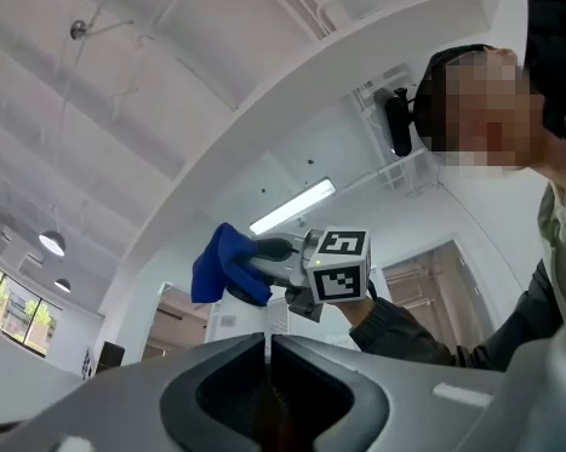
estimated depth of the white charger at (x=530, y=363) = Not visible.
Euclidean the cloth at (x=226, y=267)–pixel (x=299, y=170) = 2.67m.
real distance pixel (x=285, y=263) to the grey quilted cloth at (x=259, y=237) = No grey quilted cloth in this image.
